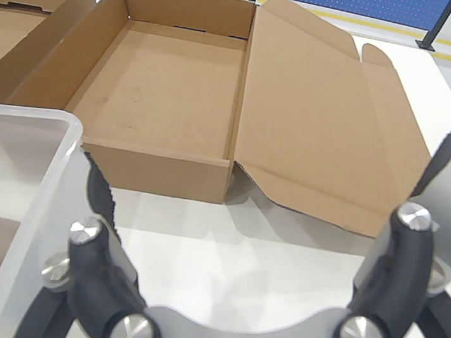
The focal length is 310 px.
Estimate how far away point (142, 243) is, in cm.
27.2
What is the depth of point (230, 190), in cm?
32.2
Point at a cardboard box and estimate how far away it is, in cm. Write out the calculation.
Position in the image: (180, 86)
Endpoints: (42, 61), (420, 134)
Span in the image = sqrt((420 - 42)**2 + (134 - 61)**2) = 385 px
True span ~ 48.2 cm
Depth = focal length * true span / span in the image = 310 * 48.2 / 385 = 38.8 cm
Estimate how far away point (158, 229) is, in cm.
28.3
